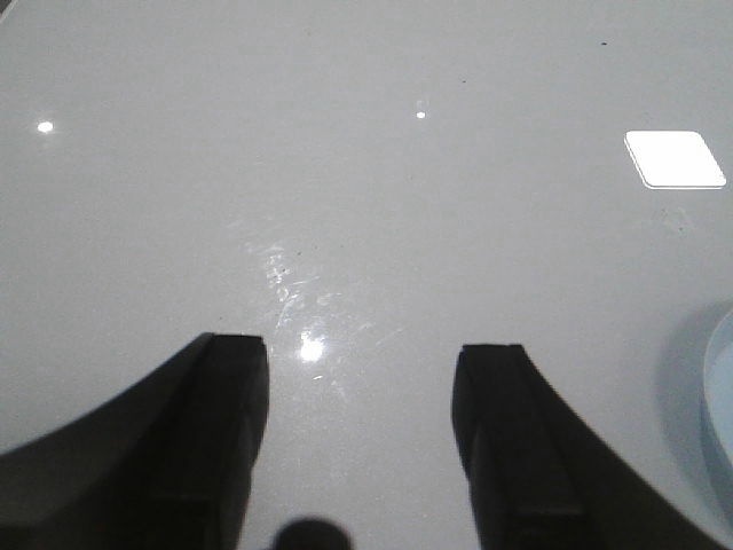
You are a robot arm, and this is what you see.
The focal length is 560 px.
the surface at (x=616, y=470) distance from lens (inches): 3.1
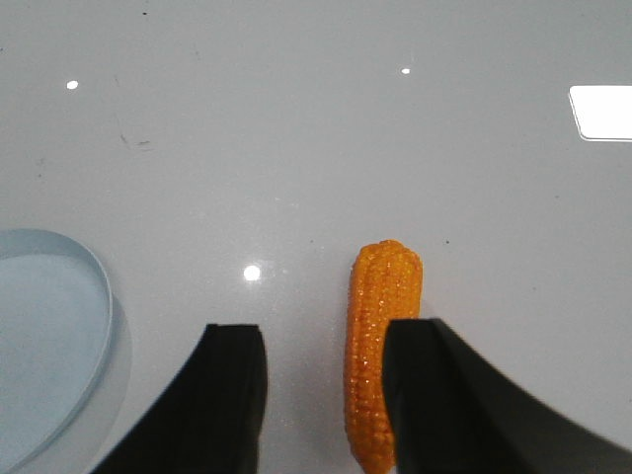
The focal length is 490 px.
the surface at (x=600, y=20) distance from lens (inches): 19.6
